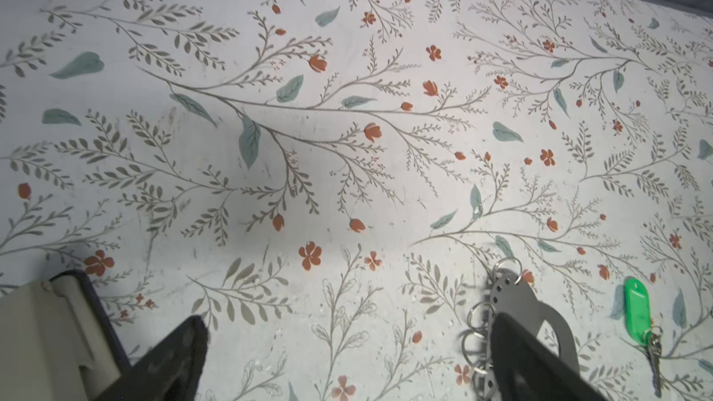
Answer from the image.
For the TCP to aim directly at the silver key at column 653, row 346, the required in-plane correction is 24.9 cm to the right and 13.8 cm down.
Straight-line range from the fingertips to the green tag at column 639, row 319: 28.8 cm.
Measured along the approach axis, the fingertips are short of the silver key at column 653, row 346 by 8.2 cm.
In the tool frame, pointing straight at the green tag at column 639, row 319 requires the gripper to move down.
